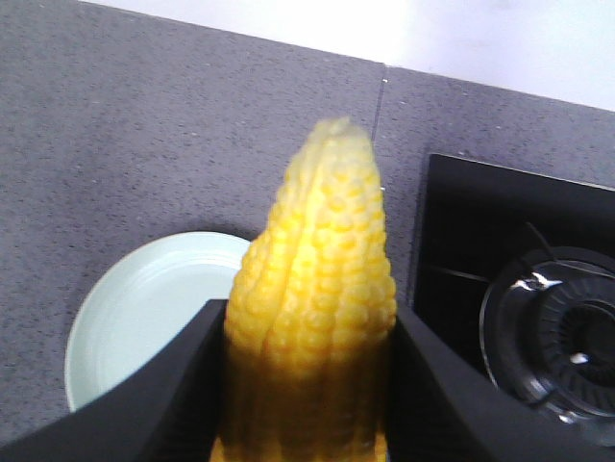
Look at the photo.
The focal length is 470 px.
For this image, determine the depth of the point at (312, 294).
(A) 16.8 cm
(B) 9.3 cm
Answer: (B)
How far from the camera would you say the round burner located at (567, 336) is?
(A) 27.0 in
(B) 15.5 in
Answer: (B)
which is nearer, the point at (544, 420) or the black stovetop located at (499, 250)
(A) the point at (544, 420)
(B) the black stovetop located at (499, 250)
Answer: (A)
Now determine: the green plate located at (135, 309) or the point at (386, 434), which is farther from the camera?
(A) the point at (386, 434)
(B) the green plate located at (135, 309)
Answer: (B)
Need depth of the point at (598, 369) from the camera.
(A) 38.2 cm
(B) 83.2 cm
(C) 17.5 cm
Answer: (A)
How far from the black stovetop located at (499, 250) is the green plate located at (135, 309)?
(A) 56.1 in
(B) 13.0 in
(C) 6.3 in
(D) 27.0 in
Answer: (B)
